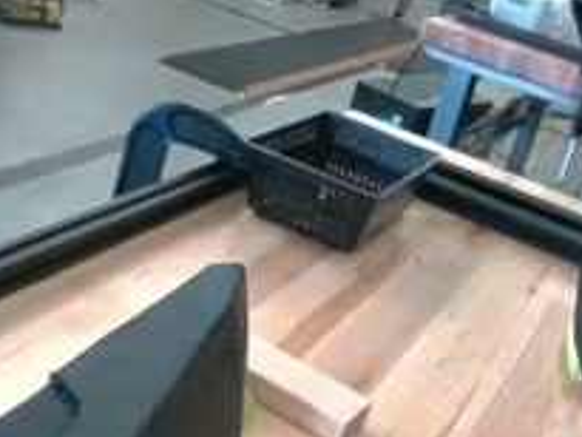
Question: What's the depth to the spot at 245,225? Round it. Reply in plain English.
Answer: The depth of the spot at 245,225 is 64 centimetres.

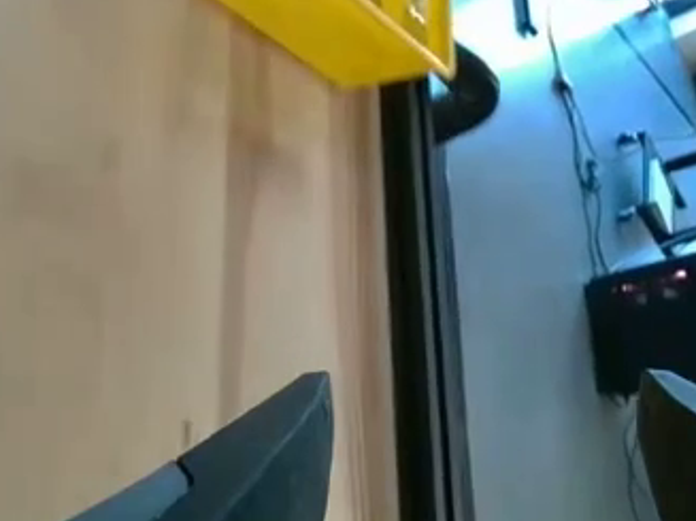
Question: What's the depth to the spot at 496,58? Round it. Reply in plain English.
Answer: The depth of the spot at 496,58 is 261 centimetres.

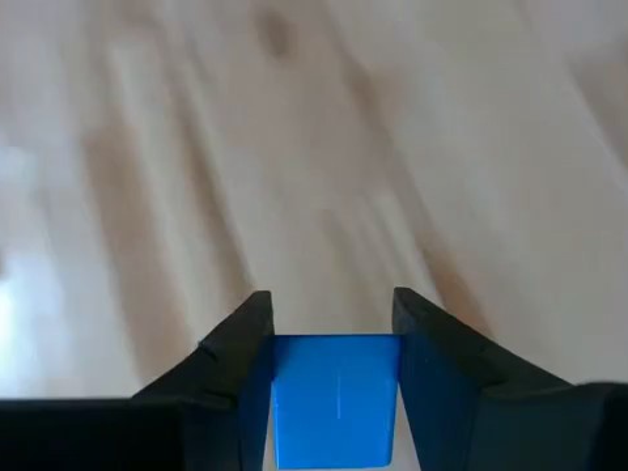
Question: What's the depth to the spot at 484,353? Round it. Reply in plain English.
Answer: The depth of the spot at 484,353 is 7 centimetres.

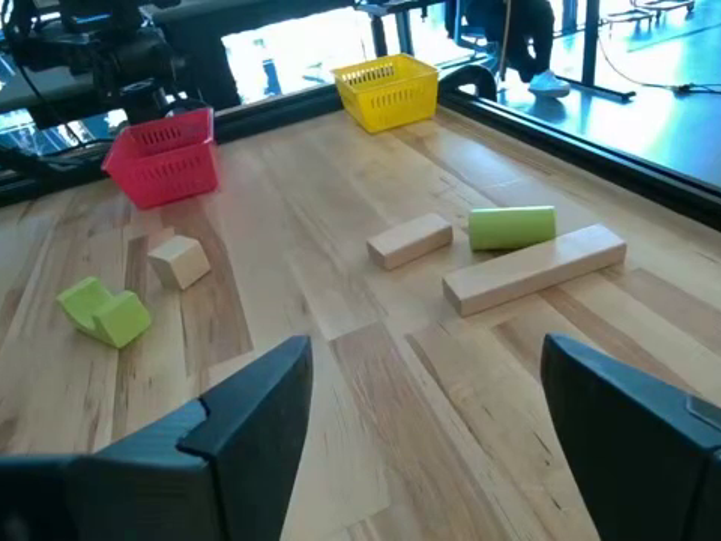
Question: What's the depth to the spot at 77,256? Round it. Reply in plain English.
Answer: The depth of the spot at 77,256 is 48 centimetres.

